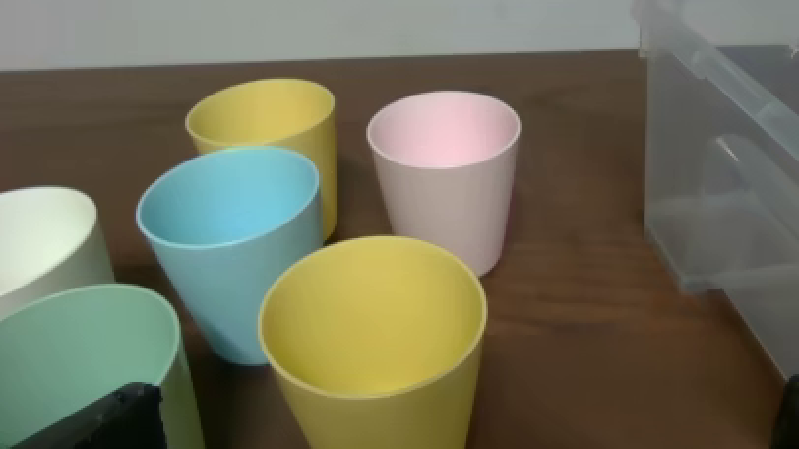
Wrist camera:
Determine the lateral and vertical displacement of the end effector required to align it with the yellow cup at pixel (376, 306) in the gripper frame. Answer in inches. 1.2 left, 3.2 down
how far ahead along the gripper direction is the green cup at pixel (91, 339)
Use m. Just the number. 0.113
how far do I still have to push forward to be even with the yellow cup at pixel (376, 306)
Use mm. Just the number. 135
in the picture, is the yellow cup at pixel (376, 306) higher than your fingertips yes
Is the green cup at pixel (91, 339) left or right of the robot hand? left
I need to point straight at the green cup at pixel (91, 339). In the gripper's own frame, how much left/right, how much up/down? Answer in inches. 5.2 left, 3.2 down
